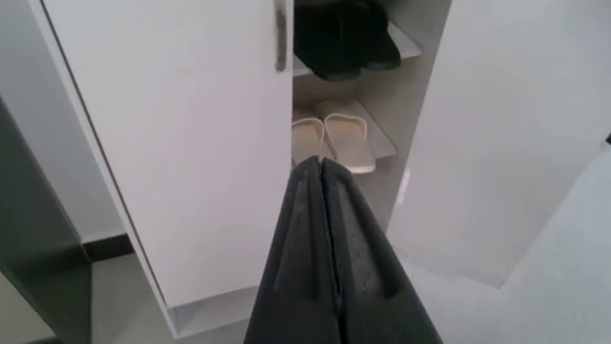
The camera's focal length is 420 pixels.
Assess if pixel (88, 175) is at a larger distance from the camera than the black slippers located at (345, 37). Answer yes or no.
yes
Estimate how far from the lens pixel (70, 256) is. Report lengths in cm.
97.1 centimeters
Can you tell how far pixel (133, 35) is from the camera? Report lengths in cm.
48.1 centimeters
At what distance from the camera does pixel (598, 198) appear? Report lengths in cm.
135.7 centimeters
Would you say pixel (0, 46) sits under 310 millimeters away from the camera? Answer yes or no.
no
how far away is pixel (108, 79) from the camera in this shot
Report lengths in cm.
50.6 centimeters
